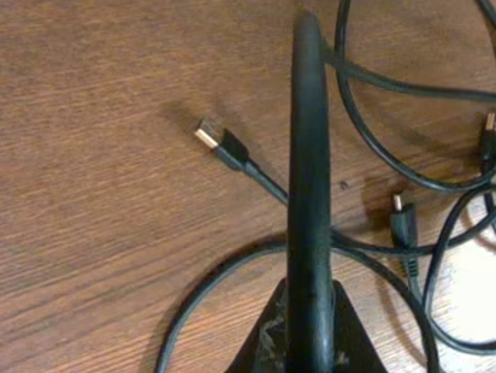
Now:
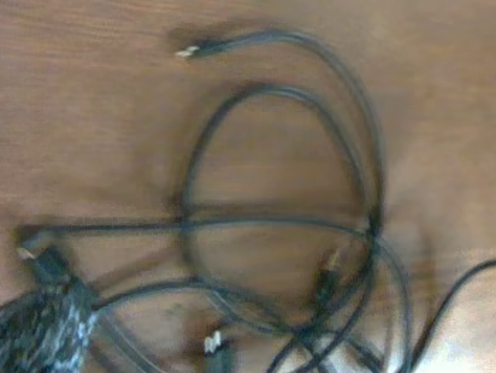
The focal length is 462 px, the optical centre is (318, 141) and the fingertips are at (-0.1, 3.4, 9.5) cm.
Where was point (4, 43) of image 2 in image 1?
out of view
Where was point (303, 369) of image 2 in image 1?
[477, 226]
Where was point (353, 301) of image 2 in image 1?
out of view
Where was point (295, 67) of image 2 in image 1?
out of view
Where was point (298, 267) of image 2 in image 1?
[457, 131]
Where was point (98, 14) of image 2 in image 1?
out of view
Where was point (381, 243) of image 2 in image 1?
out of view
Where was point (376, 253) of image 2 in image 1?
out of view
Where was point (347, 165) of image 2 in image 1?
[487, 17]
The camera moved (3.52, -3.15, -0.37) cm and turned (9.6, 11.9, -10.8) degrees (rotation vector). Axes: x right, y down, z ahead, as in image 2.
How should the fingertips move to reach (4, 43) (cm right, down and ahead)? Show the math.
Same point in image 1: out of view, so can't triangulate
Estimated depth ≈ 22.9 cm
Right of the camera ≈ -15.8 cm
Down from the camera ≈ -4.9 cm
Offset = (right, down, depth) - fingertips = (-15.8, -4.9, 22.9) - (-0.1, 3.4, 9.5) = (-15.7, -8.3, 13.4) cm
Would closing now pinch that exact spot? no
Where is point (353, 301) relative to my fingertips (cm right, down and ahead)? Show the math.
Same point in image 1: out of view, so can't triangulate
Estimated depth ≈ 33.5 cm
Right of the camera = (x - centre x) × depth / focal length = (353 - 318) × 33.5 / 462 = 2.5 cm
Down from the camera = (y - centre y) × depth / focal length = (301 - 141) × 33.5 / 462 = 11.6 cm
Offset = (right, down, depth) - fingertips = (2.5, 11.6, 33.5) - (-0.1, 3.4, 9.5) = (2.6, 8.2, 24.0) cm
Would closing now pinch that exact spot? no
